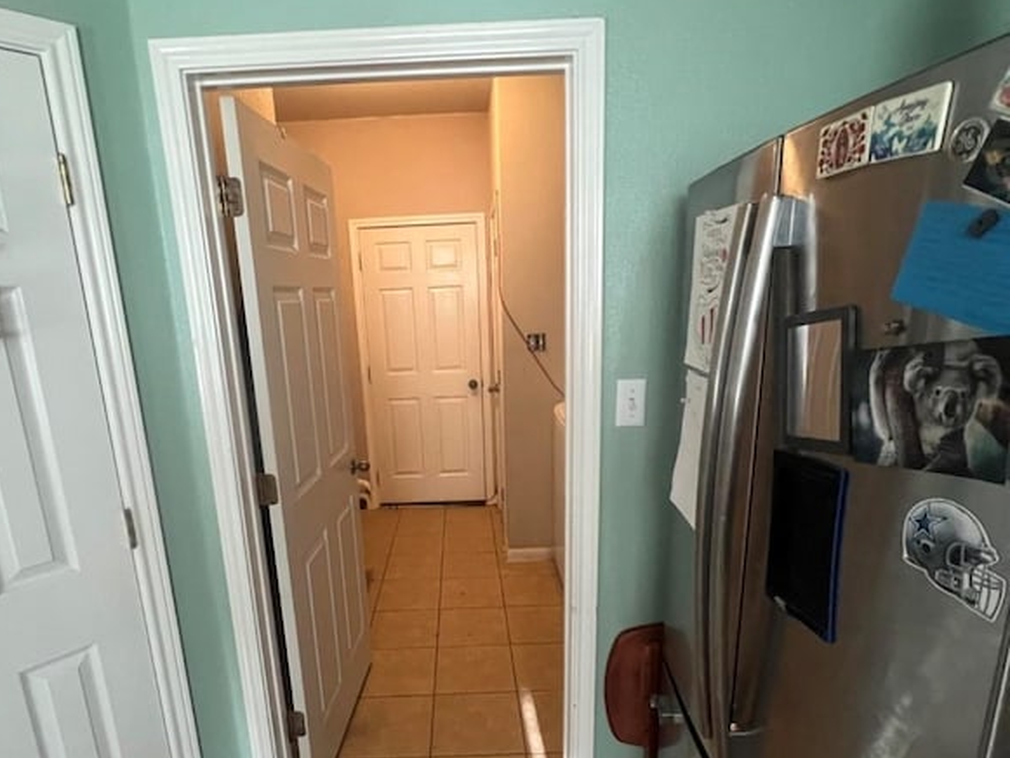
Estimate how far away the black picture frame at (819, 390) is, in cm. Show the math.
Edge pixels: (826, 309), (820, 452)
Actual size ≈ 16.8 cm
Size in the image = √((826 - 820)² + (452 - 309)²) = 143 px
Focal length ≈ 570 px
Depth = focal length × actual size / size in the image = 570 × 16.8 / 143 = 67.0 cm
